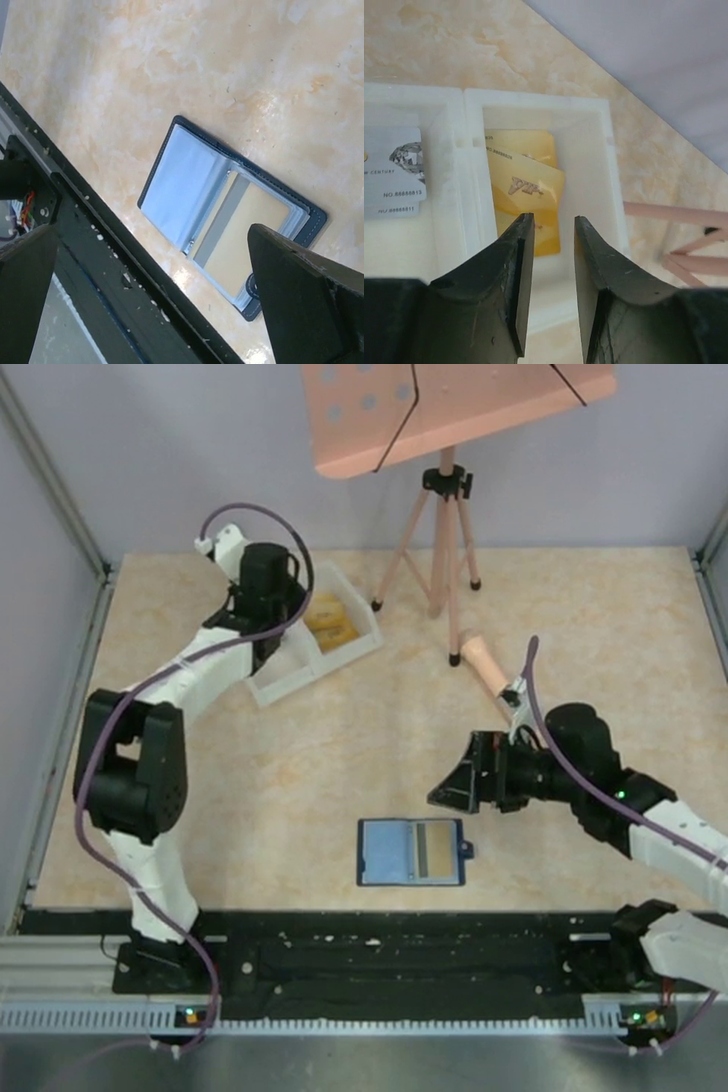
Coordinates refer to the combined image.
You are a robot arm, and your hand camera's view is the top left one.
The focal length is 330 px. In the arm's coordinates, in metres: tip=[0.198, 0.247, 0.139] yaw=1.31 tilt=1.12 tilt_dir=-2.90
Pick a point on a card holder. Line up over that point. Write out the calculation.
Card holder: at (196, 182)
Spot straight below the gripper: (276, 217)
Error right in the image ≈ -0.066 m
Error up in the image ≈ 0.028 m
Image right, in the arm's axes = (cos(yaw), sin(yaw)) = (cos(1.31), sin(1.31)) = (0.258, 0.966)
Image up, in the arm's axes = (-sin(yaw), cos(yaw)) = (-0.966, 0.258)
Move = error right · image right + error up · image up = -0.066 · (0.258, 0.966) + 0.028 · (-0.966, 0.258) = (-0.044, -0.057) m
New position = tip + move = (0.198, 0.247) + (-0.044, -0.057) = (0.154, 0.190) m
Length of the move = √((-0.044)² + (-0.057)²) = 0.072 m
Lined up before the move (within 0.02 m)? 0.072 ≥ 0.02, so no
